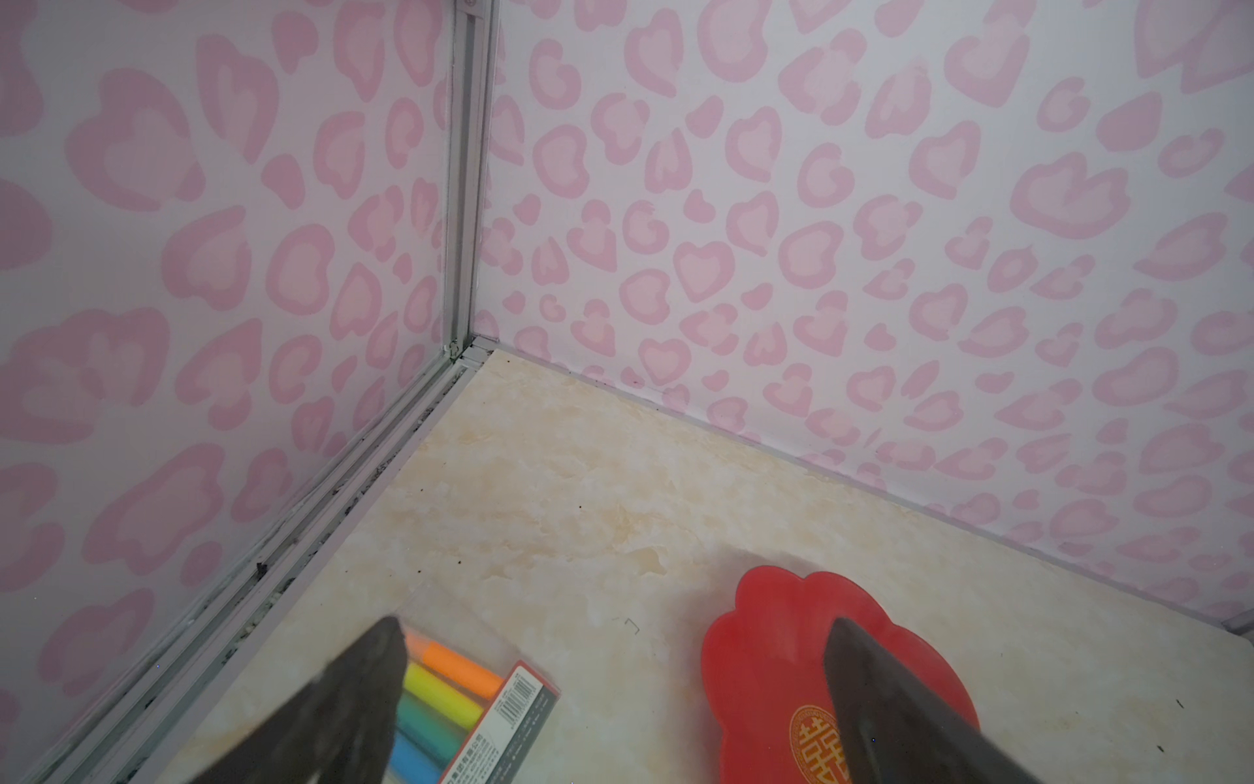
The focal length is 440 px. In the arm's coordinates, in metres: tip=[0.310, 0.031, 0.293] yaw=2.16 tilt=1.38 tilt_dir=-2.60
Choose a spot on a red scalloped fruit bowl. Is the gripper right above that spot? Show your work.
Red scalloped fruit bowl: pixel (764, 646)
Where the gripper would land: below the picture
Offset right in the picture ≈ 0.222 m
Offset up in the picture ≈ 0.136 m
Picture right, in the arm's axes = (cos(yaw), sin(yaw)) = (cos(2.16), sin(2.16)) = (-0.556, 0.831)
Picture up, in the arm's axes = (-sin(yaw), cos(yaw)) = (-0.831, -0.556)
Move = offset right · picture right + offset up · picture up = 0.222 · (-0.556, 0.831) + 0.136 · (-0.831, -0.556) = (-0.236, 0.109) m
New position = tip + move = (0.310, 0.031) + (-0.236, 0.109) = (0.074, 0.140) m
Length of the move = √((-0.236)² + 0.109²) = 0.260 m
Lined up (within 0.02 m)? 0.260 ≥ 0.02, so no
